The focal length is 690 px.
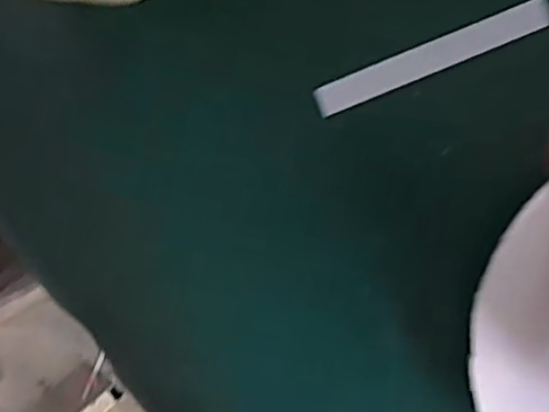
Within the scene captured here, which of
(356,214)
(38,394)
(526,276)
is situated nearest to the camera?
(526,276)

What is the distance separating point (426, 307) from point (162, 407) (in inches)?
5.60

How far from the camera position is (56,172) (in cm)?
35.4

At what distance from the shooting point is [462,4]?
31.8cm

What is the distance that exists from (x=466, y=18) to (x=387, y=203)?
92mm

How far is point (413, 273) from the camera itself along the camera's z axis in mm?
323

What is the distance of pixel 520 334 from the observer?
0.990ft

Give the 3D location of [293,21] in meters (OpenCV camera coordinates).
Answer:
(0.009, -0.086, 0.326)

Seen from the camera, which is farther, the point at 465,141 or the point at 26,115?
the point at 26,115

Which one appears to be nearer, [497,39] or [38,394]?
[497,39]

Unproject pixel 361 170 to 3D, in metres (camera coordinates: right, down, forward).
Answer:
(0.042, -0.016, 0.325)

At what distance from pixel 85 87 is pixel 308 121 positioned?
111mm

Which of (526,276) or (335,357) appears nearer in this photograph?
(526,276)

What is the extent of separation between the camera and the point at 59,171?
354 mm

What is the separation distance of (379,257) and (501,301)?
0.06 meters

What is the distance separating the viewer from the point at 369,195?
0.33 metres

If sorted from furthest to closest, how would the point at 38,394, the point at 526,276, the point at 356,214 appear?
the point at 38,394 → the point at 356,214 → the point at 526,276

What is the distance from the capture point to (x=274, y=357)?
0.34 m

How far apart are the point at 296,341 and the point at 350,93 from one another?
0.400ft

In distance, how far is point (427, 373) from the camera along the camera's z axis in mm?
322

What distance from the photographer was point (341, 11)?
32.4 centimetres

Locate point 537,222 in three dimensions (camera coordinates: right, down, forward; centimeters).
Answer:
(11.5, 0.7, 29.5)

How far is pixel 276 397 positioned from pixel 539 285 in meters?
0.14
